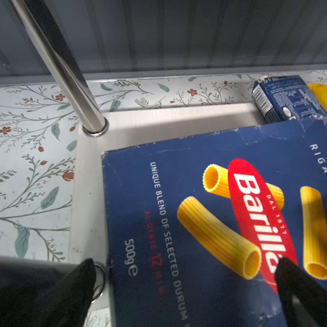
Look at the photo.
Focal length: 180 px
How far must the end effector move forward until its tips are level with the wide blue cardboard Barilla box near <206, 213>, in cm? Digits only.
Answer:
2.9
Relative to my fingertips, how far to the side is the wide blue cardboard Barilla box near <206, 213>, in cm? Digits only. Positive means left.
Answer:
-1.4
